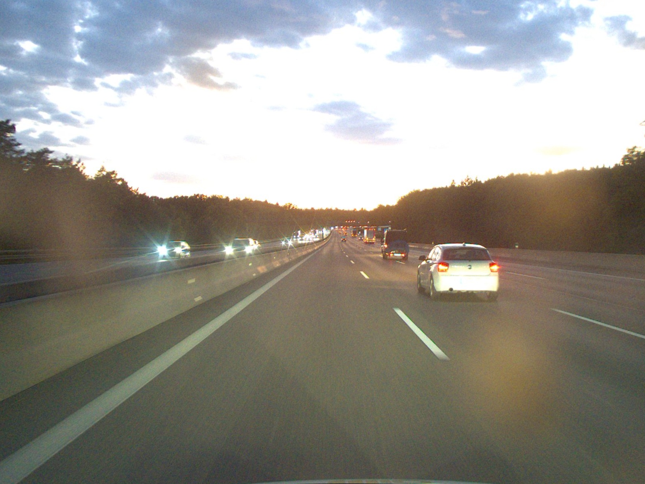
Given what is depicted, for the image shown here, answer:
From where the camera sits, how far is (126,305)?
1044cm

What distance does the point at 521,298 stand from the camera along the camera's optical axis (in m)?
16.7

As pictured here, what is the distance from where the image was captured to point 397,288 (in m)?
19.6

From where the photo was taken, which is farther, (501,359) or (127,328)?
(127,328)

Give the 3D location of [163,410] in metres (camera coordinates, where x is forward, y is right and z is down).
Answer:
(5.77, -1.40, 1.41)

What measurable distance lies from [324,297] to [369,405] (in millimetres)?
11047

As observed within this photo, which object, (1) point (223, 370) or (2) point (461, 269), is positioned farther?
(2) point (461, 269)

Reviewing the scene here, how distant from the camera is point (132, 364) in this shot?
26.0 feet

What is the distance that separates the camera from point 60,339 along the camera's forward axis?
7812 mm

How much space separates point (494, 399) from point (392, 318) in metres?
6.29

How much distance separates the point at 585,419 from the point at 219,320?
25.3 ft

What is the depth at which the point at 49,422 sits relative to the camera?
546 cm

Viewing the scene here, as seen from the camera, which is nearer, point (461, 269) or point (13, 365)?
point (13, 365)

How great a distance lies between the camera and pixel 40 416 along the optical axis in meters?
5.65

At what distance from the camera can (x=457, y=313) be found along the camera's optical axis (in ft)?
43.2

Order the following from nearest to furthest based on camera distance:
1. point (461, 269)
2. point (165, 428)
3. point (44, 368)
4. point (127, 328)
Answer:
point (165, 428) < point (44, 368) < point (127, 328) < point (461, 269)

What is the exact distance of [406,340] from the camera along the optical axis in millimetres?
9711

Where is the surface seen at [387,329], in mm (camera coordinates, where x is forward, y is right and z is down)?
(10952, 1100, 1404)

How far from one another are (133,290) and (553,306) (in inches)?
364

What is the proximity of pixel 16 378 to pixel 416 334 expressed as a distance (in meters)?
5.86

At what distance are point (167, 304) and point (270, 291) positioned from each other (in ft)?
19.6

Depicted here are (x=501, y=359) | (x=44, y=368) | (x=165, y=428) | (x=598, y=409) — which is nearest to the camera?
(x=165, y=428)

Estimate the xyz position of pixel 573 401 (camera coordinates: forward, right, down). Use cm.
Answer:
(604, 236, 142)
